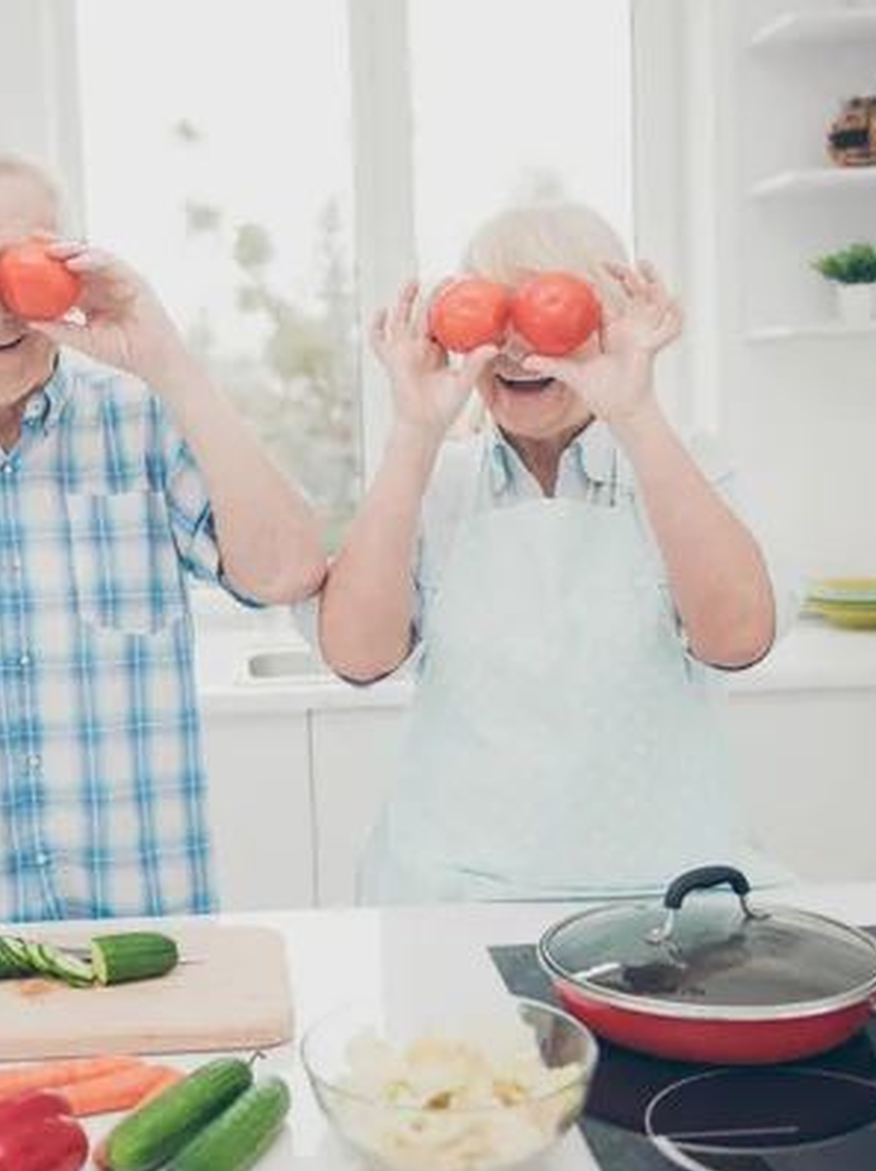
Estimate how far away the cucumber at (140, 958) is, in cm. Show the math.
Edges: (91, 963), (179, 950)
Actual span ≈ 7.5 cm
Span in pixels = √((179 - 91)² + (963 - 950)²) = 89 px
Focal length ≈ 1610 px
Depth = focal length × actual span / span in pixels = 1610 × 7.5 / 89 = 135.7 cm
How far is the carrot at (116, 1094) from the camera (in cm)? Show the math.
Edges: (59, 1095), (164, 1066)
Actual span ≈ 7.6 cm
Span in pixels = √((164 - 59)² + (1095 - 1066)²) = 109 px
Depth = focal length × actual span / span in pixels = 1610 × 7.6 / 109 = 112.3 cm
